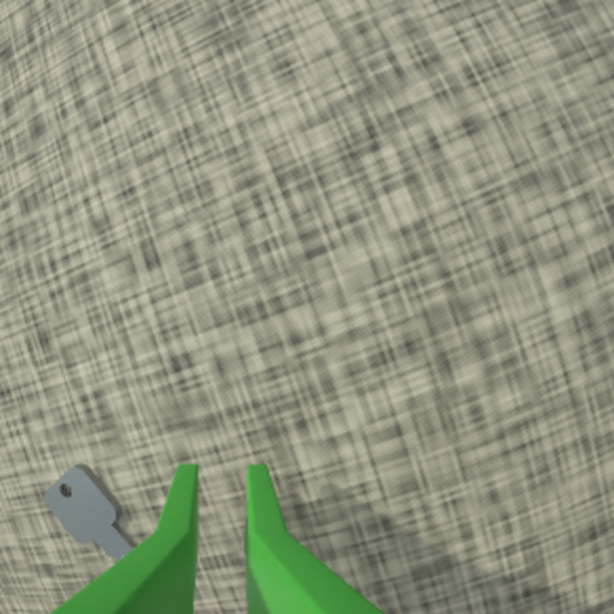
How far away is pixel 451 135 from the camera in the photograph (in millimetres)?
111

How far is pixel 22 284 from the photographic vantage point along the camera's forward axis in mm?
131

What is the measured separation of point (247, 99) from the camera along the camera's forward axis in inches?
4.67

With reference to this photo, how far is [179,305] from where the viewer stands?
0.405 feet

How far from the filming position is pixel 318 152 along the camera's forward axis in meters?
0.116

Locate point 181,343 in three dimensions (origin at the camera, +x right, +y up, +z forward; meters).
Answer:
(-0.029, -0.009, 0.124)

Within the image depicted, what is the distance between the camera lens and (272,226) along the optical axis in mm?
119

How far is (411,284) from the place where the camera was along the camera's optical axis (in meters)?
0.114

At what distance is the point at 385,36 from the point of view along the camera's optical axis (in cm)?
11.2

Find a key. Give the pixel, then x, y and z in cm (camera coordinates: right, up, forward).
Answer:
(89, 512), at (-5.4, -5.5, 12.7)

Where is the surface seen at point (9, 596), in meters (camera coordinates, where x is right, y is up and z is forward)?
(-0.089, -0.096, 0.138)
